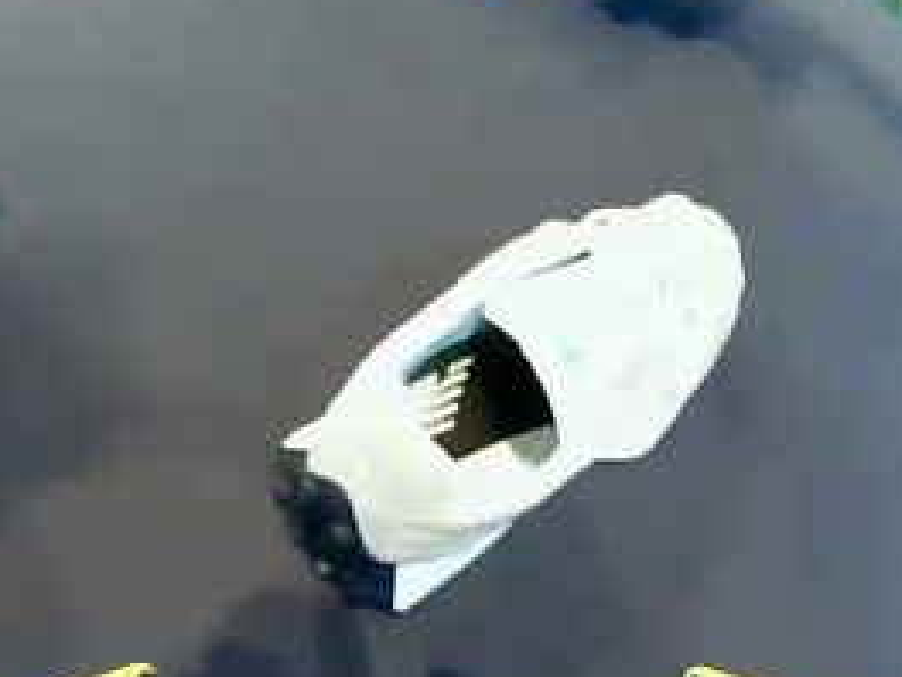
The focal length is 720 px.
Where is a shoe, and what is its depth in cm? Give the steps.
Location: (572, 347)
Edges: (450, 289), (572, 474)
Apparent size = sqrt((572 - 450)^2 + (474 - 289)^2) = 222 px
True size ≈ 8.6 cm
Depth = focal length * true size / apparent size = 720 * 8.6 / 222 = 27.9 cm
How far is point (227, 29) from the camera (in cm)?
42.8
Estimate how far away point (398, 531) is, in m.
0.247
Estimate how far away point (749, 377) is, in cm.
42.1
